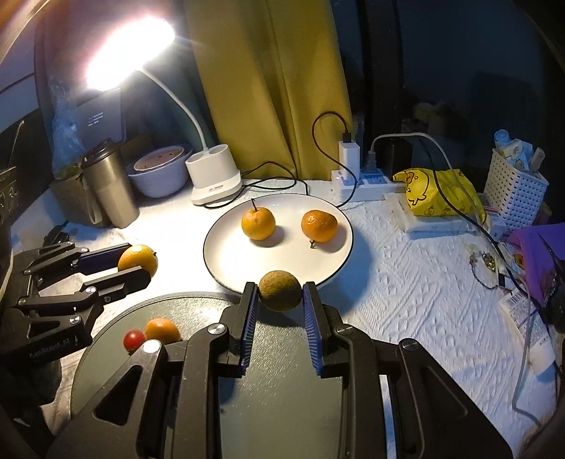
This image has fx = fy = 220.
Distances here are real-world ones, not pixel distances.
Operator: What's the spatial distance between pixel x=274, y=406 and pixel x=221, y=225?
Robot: 224 millimeters
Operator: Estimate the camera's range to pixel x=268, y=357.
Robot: 166 millimeters
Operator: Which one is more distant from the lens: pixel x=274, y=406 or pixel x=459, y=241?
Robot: Pixel x=459, y=241
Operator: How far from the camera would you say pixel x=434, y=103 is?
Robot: 286 millimeters
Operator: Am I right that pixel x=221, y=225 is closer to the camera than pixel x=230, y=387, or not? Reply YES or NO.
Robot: NO
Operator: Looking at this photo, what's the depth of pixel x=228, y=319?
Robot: 85 millimeters
